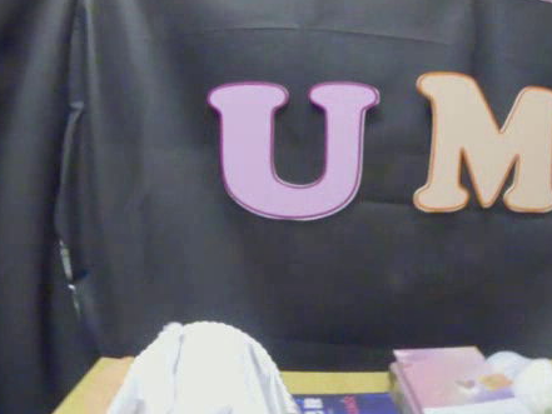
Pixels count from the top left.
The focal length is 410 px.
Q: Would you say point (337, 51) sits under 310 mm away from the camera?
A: No
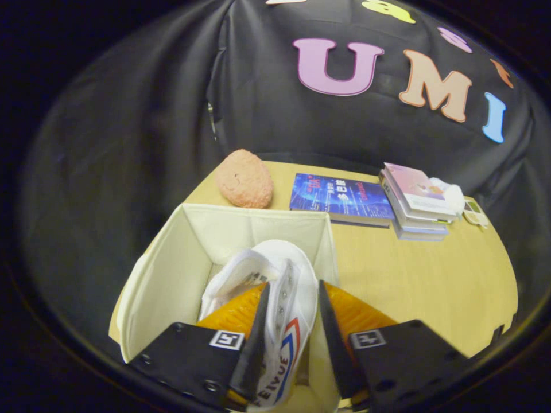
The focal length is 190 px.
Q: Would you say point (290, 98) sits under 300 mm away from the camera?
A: No
